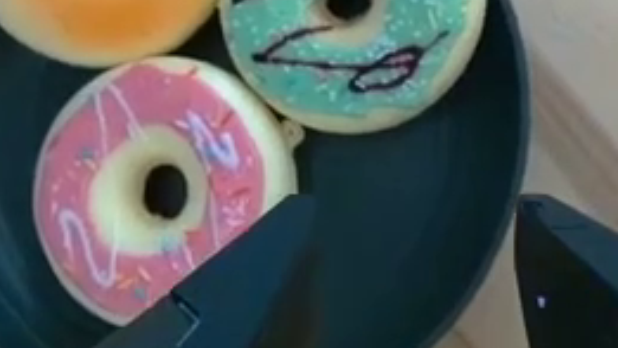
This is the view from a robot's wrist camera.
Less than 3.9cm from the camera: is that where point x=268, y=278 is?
No
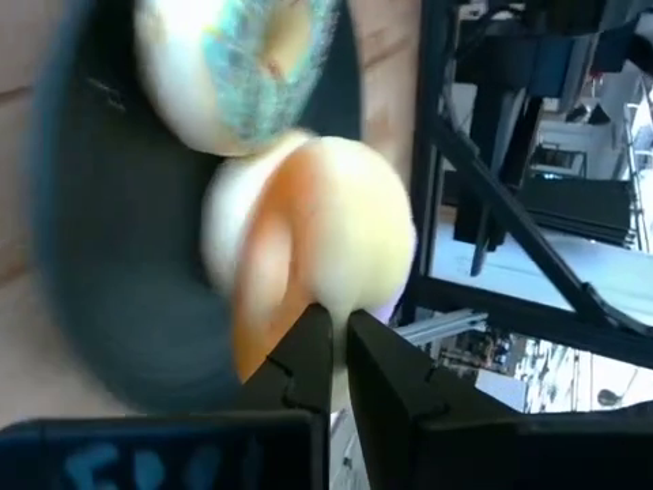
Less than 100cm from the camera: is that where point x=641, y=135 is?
No
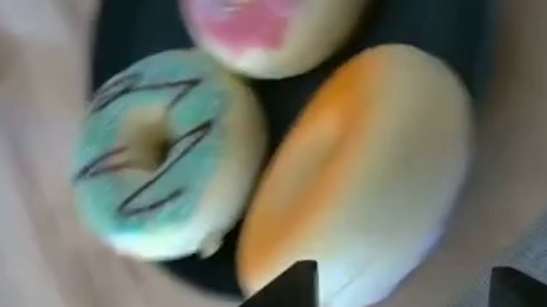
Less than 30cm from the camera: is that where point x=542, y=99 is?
Yes
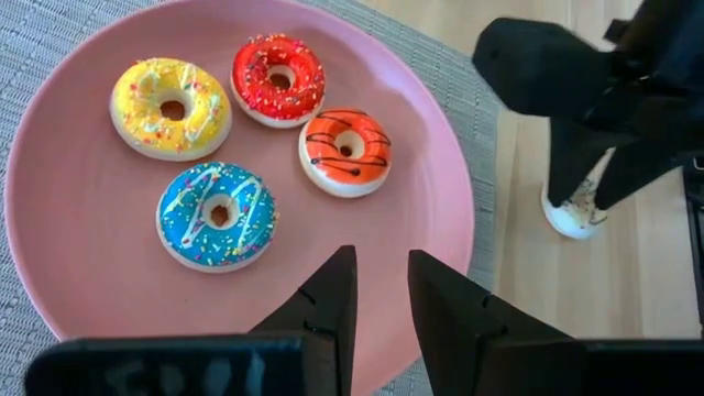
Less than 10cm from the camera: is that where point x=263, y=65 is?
No
